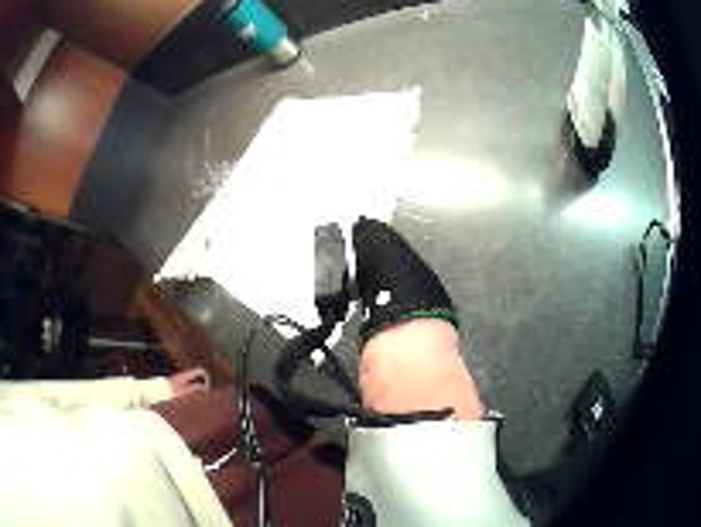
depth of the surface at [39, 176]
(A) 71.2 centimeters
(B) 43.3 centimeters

B

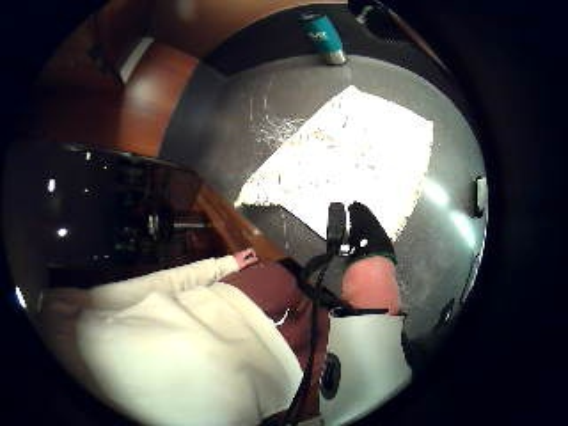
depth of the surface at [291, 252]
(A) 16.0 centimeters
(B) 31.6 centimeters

B

